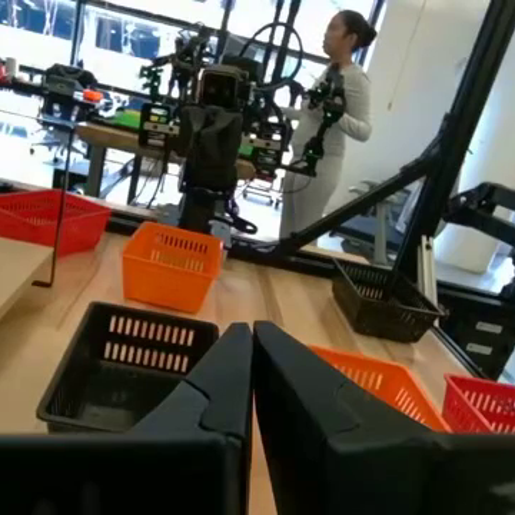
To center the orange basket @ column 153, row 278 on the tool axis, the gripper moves 2.9 inches left and 5.6 inches down.
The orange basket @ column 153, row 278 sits 20.9 inches from the camera.
